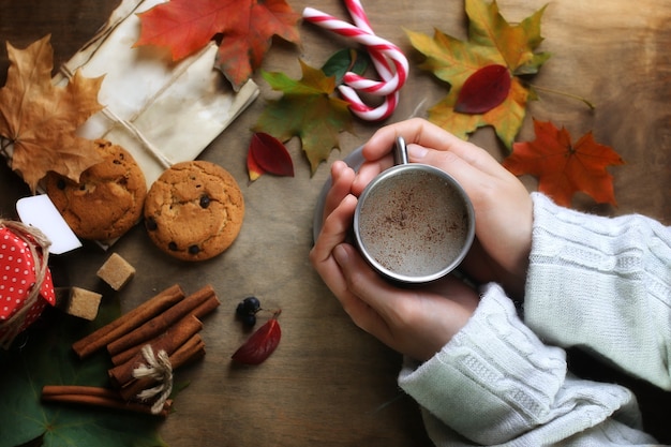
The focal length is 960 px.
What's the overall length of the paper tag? 2 inches
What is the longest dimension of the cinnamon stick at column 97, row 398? 3 inches
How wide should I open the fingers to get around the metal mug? 3 inches
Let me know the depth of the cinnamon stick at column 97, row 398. 26 inches
